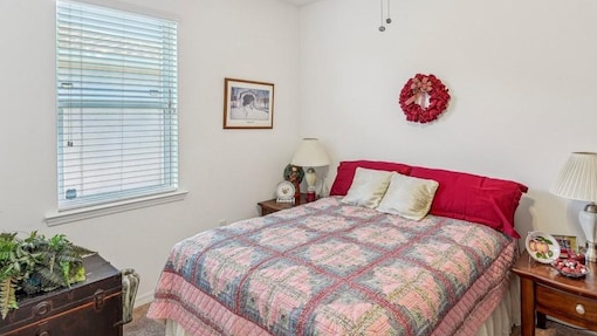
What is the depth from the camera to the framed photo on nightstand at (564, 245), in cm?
212.1
